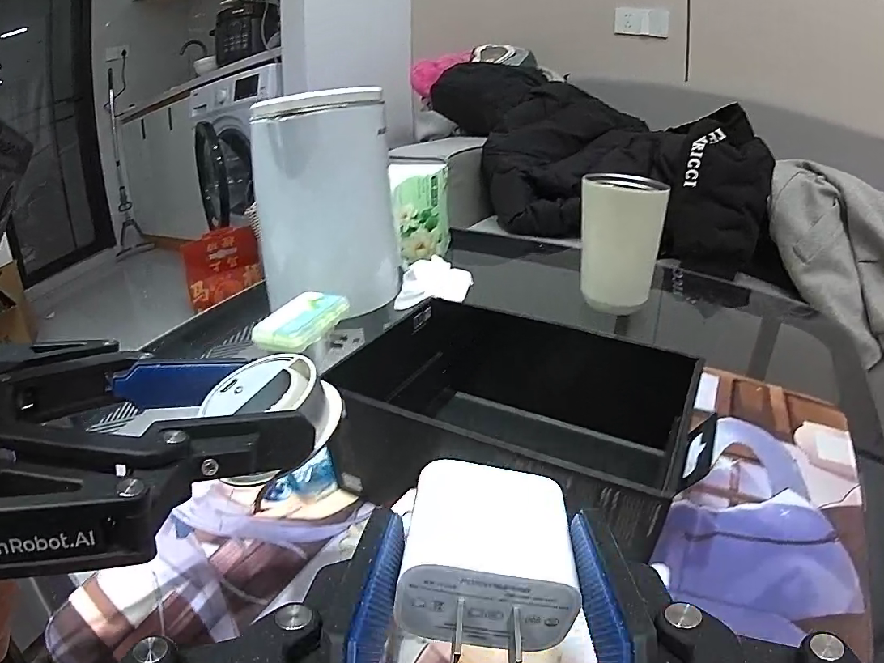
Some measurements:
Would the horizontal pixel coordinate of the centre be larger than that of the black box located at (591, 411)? No
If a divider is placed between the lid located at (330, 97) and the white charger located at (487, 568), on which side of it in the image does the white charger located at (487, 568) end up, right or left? Right
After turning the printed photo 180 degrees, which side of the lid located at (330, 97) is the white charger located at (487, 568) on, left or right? Left
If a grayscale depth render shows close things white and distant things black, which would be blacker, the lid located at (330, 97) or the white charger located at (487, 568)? The lid
